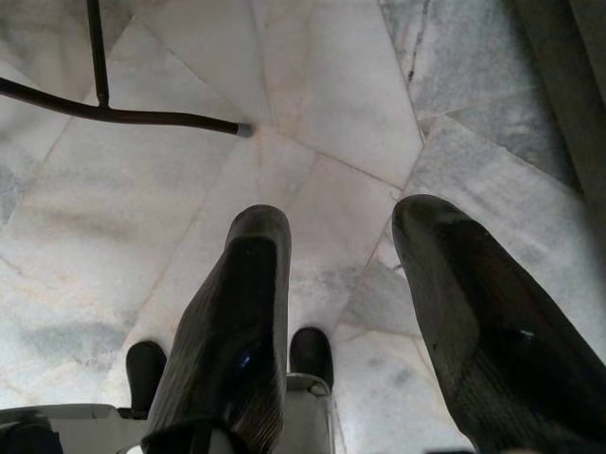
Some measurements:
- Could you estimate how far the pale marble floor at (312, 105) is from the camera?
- approximately 0.705 meters
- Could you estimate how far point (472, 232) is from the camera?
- approximately 0.076 meters
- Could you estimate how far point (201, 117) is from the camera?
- approximately 0.641 meters
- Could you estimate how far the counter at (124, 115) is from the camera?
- approximately 0.589 meters
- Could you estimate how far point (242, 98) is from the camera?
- approximately 0.717 meters
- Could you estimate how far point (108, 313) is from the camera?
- approximately 0.674 meters
